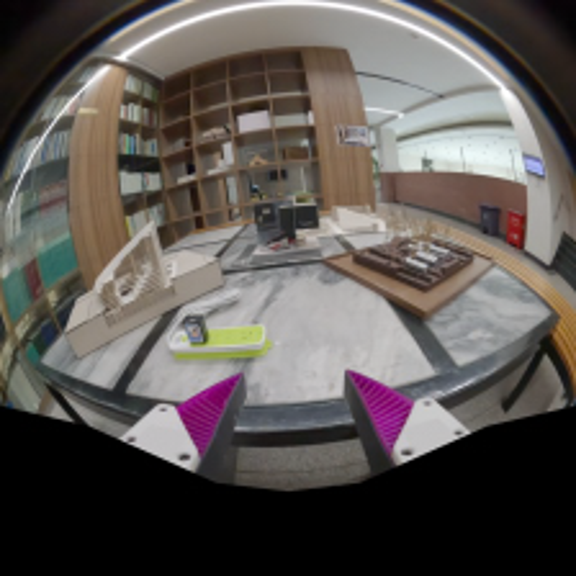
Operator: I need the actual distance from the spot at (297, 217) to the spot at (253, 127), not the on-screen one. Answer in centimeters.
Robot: 250.9
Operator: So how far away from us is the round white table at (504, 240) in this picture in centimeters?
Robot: No round white table in this image
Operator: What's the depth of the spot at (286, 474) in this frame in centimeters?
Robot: 53.8
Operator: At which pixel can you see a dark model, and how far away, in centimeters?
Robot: (417, 263), 56.8 cm
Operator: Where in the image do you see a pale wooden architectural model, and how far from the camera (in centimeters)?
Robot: (135, 279), 56.9 cm
